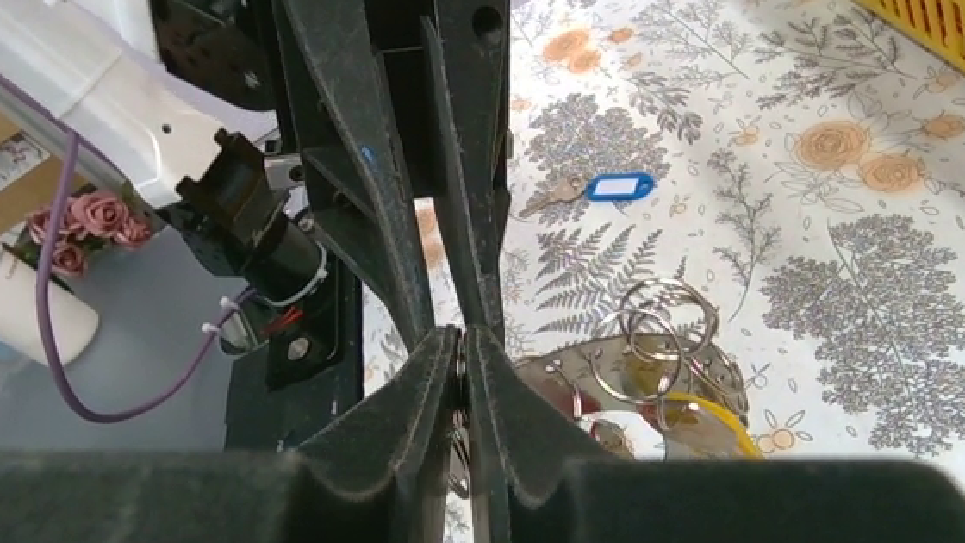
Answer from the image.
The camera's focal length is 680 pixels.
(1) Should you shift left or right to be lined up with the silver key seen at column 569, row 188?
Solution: Right
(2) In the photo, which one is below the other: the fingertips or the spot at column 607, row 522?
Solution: The spot at column 607, row 522
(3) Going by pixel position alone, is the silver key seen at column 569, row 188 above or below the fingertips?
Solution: Above
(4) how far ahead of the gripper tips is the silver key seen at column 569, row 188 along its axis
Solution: 10.5in
